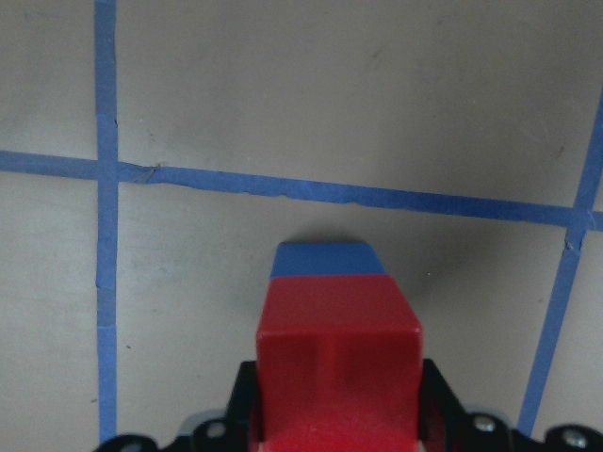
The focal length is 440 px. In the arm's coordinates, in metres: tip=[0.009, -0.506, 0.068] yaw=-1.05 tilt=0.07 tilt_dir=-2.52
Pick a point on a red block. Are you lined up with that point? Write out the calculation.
Red block: at (338, 350)
Where the gripper would land: (336, 384)
Gap right in the picture ≈ 0.000 m
Gap up in the picture ≈ 0.026 m
Picture right, in the arm's axes = (cos(yaw), sin(yaw)) = (cos(-1.05), sin(-1.05)) = (0.498, -0.867)
Picture up, in the arm's axes = (-sin(yaw), cos(yaw)) = (0.867, 0.498)
Move = gap right × picture right + gap up × picture up = 0.000 × (0.498, -0.867) + 0.026 × (0.867, 0.498) = (0.023, 0.013) m
Target = tip + move = (0.009, -0.506) + (0.023, 0.013) = (0.032, -0.493) m
Distance to move = √(0.023² + 0.013²) = 0.026 m
Lined up (within 0.02 m)? 0.026 ≥ 0.02, so no
